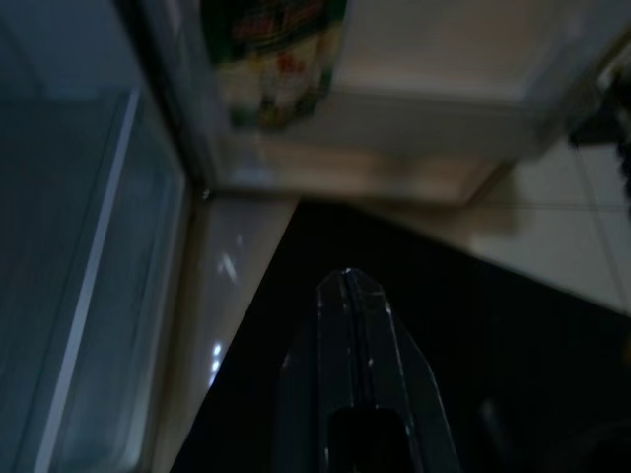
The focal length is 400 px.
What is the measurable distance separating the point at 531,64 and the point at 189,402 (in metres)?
0.673

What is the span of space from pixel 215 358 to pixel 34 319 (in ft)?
1.005

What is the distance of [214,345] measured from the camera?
667 mm

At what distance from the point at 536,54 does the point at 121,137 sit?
495mm

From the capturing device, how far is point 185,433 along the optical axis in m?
0.611

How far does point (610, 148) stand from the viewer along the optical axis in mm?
896

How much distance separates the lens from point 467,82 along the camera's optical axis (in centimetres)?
47.4

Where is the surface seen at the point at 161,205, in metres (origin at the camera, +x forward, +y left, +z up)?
(0.635, 0.246, 0.050)

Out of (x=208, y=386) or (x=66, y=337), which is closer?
(x=66, y=337)

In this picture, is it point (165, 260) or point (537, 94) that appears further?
point (165, 260)

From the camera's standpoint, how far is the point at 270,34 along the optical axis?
13.65 inches

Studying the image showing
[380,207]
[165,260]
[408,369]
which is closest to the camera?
[408,369]

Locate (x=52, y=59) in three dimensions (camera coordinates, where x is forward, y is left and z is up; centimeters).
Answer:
(46.1, 30.8, 20.9)

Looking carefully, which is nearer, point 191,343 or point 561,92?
point 561,92

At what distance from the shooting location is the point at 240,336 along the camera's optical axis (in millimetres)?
676

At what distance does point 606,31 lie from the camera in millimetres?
383

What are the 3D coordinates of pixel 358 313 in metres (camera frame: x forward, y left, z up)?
(0.081, -0.009, -0.016)

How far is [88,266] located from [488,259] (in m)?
0.688

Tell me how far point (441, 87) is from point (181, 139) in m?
0.384

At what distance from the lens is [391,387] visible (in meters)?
0.067

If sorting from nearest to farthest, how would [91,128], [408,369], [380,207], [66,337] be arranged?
1. [408,369]
2. [66,337]
3. [91,128]
4. [380,207]

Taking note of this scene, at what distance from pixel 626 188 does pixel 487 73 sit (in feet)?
2.052

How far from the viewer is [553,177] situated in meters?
0.857
